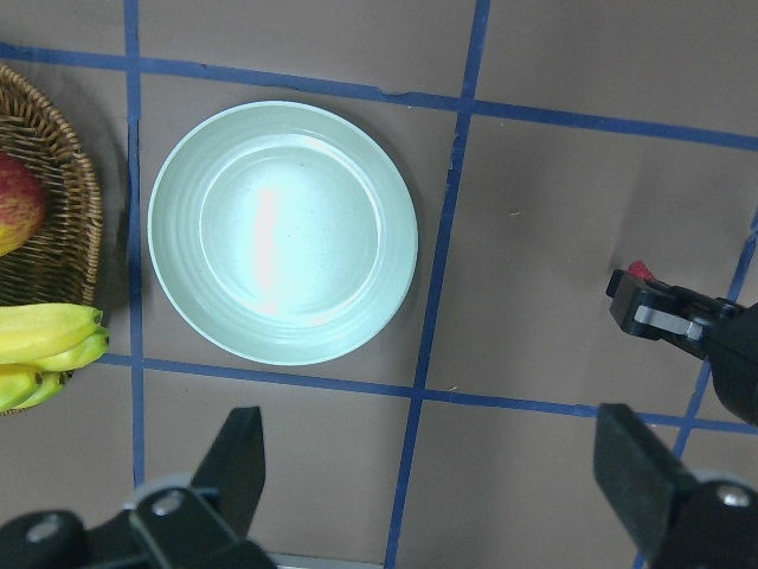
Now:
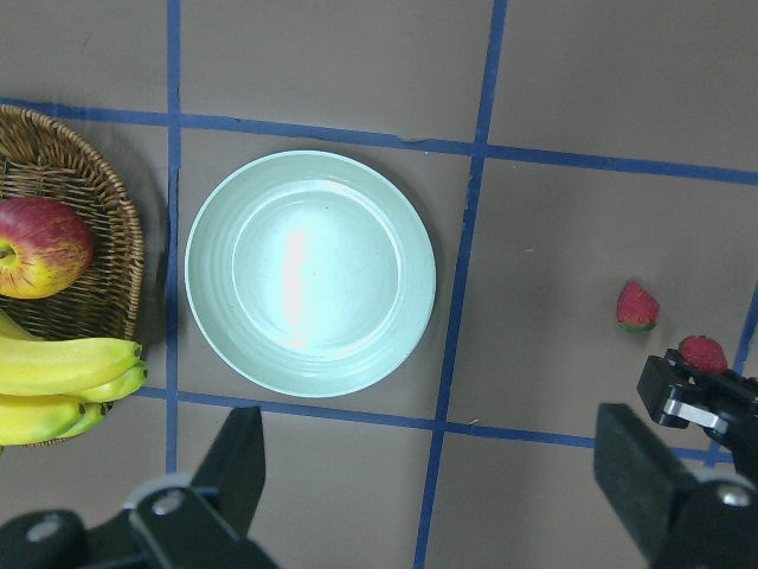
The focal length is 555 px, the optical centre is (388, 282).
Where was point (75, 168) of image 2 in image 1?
[22, 116]
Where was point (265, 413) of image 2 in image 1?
[237, 381]
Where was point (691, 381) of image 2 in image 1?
moved
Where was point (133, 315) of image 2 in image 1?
[92, 279]
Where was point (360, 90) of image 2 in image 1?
[339, 36]
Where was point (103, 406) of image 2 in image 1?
[62, 375]
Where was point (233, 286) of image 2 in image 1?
[201, 248]
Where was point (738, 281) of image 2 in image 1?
[724, 248]
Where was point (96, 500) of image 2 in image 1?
[57, 473]
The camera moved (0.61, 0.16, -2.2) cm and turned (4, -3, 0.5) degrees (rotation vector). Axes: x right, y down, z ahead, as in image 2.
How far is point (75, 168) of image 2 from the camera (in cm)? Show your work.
Same point in image 1: (22, 116)
Lens distortion: small
Without the rotation = (22, 116) rotated by (-4, 3, -0.5) degrees = (67, 165)
Disparity in x = 67 − 75 = -8 px, too small to triangulate
Estimated depth ≈ 43.6 cm
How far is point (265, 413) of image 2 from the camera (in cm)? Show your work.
Same point in image 1: (237, 381)
Lens distortion: small
Without the rotation = (237, 381) rotated by (-4, 3, -0.5) degrees = (267, 421)
Disparity in y = 421 − 413 = 8 px, too small to triangulate
Estimated depth ≈ 49.3 cm
